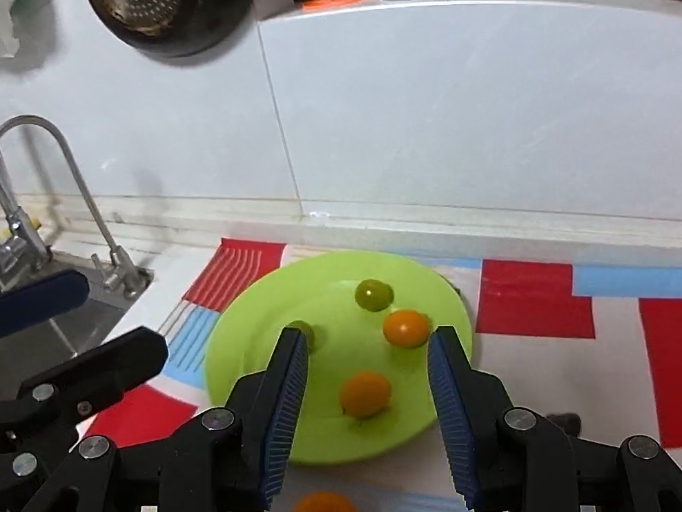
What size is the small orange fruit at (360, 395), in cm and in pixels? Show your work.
True size ≈ 3.7 cm
Endpoints: (340, 404), (390, 384)
Size in the image = √((390 - 340)² + (404 - 384)²) = 54 px
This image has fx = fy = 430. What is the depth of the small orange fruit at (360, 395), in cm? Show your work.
Depth = focal length · true size / size in the image = 430 · 3.7 / 54 = 29.5 cm
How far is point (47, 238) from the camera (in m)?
0.611
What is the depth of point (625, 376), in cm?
27.6
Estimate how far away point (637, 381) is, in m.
0.269
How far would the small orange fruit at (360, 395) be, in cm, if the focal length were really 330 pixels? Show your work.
Depth = focal length · true size / size in the image = 330 · 3.7 / 54 = 22.6 cm
